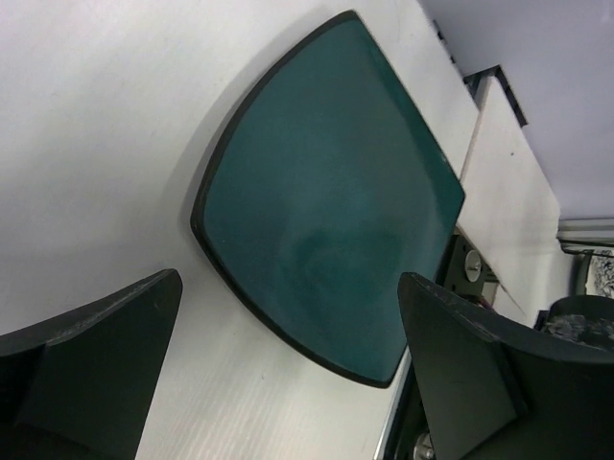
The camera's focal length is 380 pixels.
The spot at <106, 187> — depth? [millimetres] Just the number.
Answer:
149
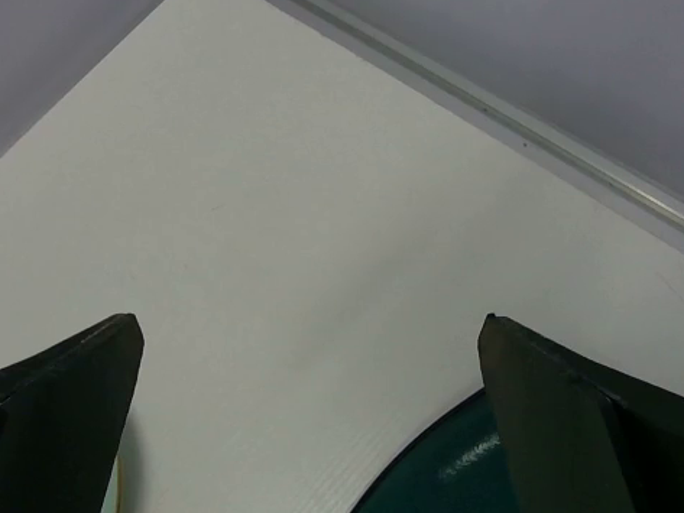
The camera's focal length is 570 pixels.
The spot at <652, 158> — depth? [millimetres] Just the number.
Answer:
408
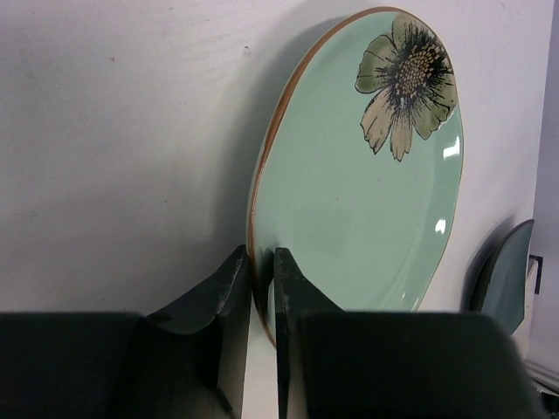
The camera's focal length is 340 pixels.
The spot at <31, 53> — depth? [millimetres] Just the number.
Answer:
86
